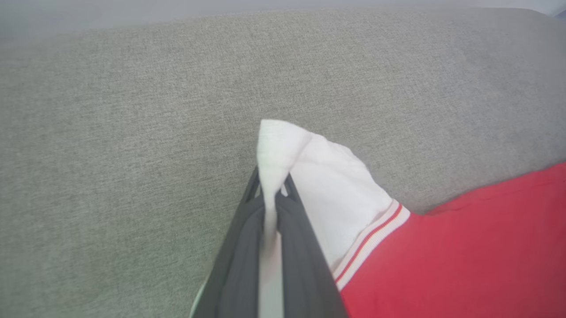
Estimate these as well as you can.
The spot at x=305, y=23 lies at roughly 9 inches from the camera.
The distance between the lens and the spot at x=399, y=212 is 7 inches.
The estimated depth of the spot at x=187, y=119 from the camera is 7 inches.
From the lens, the spot at x=417, y=69 is about 9 inches away.
The z-distance from the camera to the spot at x=466, y=24 is 11 inches.
Judging by eye, the spot at x=442, y=122 is 8 inches from the camera.
The spot at x=451, y=134 appears at a camera distance of 8 inches.
